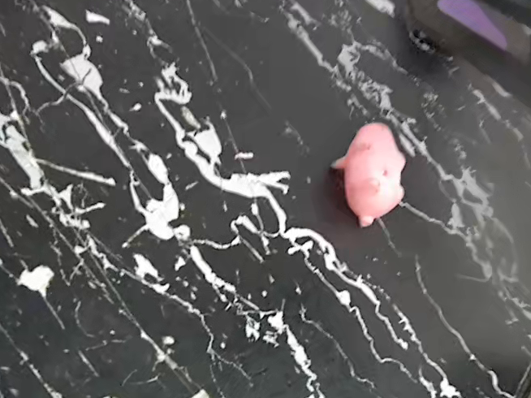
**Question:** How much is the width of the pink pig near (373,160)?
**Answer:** About 3.5 cm

